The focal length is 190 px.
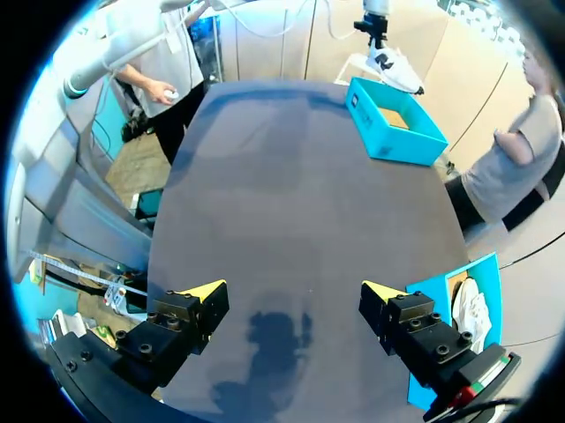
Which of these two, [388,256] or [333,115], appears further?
[333,115]

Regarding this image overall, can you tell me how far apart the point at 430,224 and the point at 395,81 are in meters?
0.451

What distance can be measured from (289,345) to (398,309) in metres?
0.342

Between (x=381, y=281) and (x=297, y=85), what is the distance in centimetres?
90.4

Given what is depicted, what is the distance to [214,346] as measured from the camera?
11.72 inches

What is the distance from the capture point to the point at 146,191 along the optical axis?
87.8 centimetres

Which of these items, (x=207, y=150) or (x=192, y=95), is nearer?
(x=207, y=150)

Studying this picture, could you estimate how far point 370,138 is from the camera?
0.541 metres

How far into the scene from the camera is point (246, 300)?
0.353 metres

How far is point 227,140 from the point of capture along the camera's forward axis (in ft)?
1.776

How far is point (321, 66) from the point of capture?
5.157 feet

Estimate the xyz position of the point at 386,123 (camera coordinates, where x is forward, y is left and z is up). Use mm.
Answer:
(436, -259, 265)

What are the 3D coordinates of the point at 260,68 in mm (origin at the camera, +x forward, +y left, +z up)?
(1635, 400, 1737)

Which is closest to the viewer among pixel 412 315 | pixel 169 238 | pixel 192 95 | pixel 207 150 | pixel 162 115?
pixel 412 315

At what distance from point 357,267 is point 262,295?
22.2cm

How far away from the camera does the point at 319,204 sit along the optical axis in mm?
465

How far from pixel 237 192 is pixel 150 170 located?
161.7 centimetres

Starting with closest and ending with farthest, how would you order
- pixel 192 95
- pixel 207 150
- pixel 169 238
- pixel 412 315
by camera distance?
1. pixel 412 315
2. pixel 169 238
3. pixel 207 150
4. pixel 192 95

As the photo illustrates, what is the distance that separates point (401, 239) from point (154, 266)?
0.646 meters

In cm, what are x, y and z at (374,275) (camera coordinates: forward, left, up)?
(39.6, -18.8, -13.9)

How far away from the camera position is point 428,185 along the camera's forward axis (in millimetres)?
540

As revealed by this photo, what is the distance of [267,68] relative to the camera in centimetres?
163.2

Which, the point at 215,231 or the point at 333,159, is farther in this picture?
the point at 333,159
